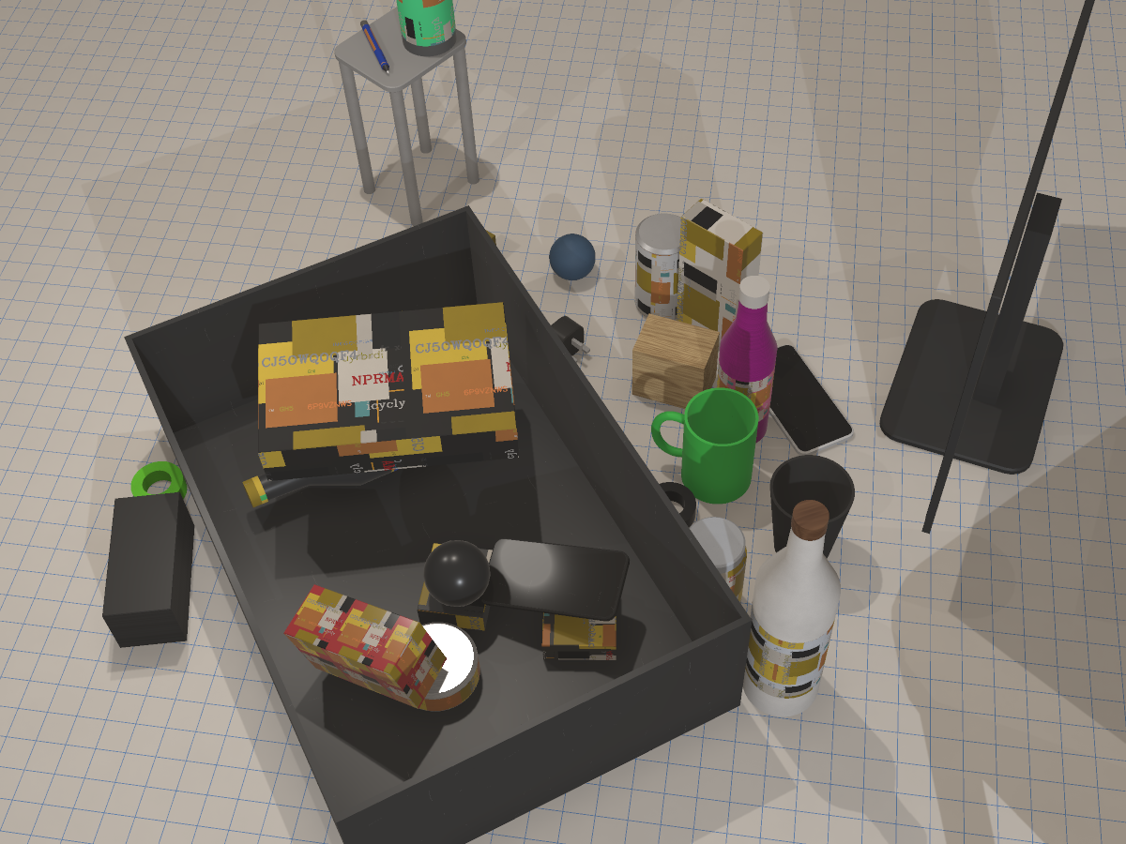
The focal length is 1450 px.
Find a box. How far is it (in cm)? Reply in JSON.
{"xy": [385, 391], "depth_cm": 148.3}
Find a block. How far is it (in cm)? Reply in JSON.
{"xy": [674, 361], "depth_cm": 159.7}
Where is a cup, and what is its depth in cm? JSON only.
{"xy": [810, 485], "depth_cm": 151.0}
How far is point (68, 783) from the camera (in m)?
1.41
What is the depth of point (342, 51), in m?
1.71
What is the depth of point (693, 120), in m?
1.95
